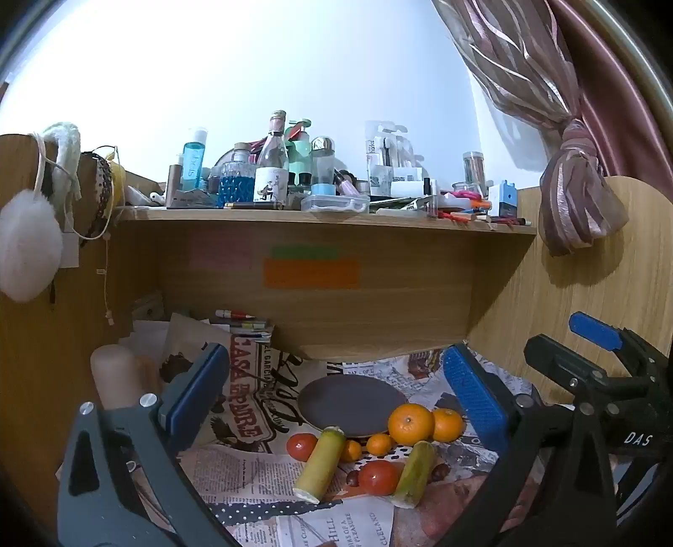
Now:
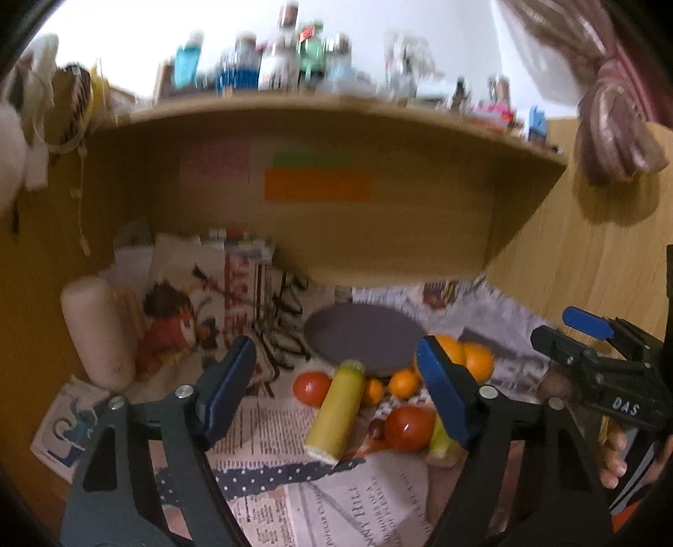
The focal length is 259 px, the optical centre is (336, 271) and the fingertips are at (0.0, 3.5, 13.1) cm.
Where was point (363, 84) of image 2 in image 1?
[340, 197]
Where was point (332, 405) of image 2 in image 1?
[317, 457]
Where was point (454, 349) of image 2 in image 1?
[422, 416]
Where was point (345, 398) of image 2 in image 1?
[328, 452]
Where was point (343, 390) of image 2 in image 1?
[326, 445]
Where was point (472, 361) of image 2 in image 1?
[440, 424]
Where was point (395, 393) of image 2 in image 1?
[371, 452]
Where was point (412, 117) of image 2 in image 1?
[383, 221]
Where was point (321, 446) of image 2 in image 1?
[306, 488]
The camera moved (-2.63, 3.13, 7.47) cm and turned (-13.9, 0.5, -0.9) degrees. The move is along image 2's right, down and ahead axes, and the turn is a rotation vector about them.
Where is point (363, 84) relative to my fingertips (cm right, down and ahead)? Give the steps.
In image 1: (340, 197)
Lens distortion: too large to triangulate
Depth by eye ≈ 22.8 cm
Right of the camera ≈ 2.9 cm
Down from the camera ≈ -20.4 cm
From the fingertips = (right, down, depth) − fingertips = (2.9, -20.4, 22.8) − (0.0, 3.5, 13.1) = (2.9, -23.9, 9.7) cm
Is that point where the fingertips would close? no
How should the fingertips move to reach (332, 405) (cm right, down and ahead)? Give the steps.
In image 1: (317, 457)
Lens distortion: too large to triangulate
Depth by eye ≈ 22.4 cm
Right of the camera ≈ -0.4 cm
Down from the camera ≈ 12.9 cm
From the fingertips = (right, down, depth) − fingertips = (-0.4, 12.9, 22.4) − (0.0, 3.5, 13.1) = (-0.4, 9.4, 9.3) cm
Is that point where the fingertips would close? no
